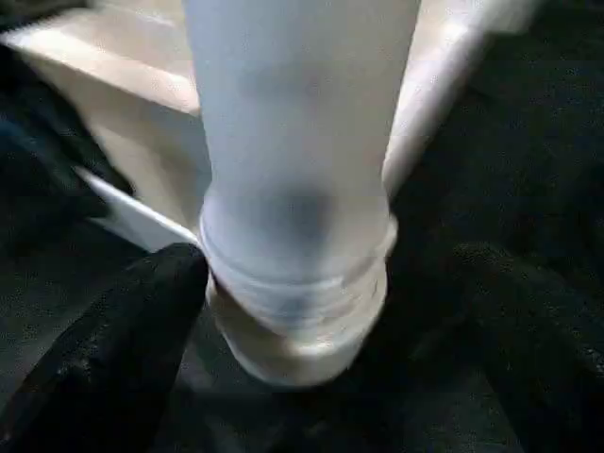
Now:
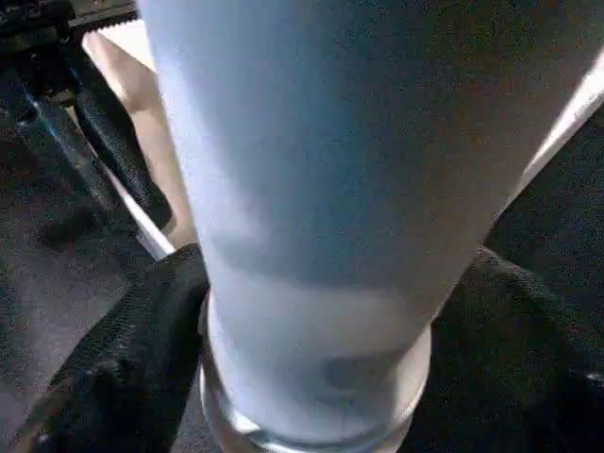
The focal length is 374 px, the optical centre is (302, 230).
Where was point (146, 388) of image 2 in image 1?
on the gripper
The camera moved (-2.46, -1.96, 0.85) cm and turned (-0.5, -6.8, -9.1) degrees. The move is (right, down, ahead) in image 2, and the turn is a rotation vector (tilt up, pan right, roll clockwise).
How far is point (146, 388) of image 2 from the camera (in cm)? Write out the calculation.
Match in image 1: it moves with the camera, so can't triangulate
Estimated depth ≈ 6.3 cm
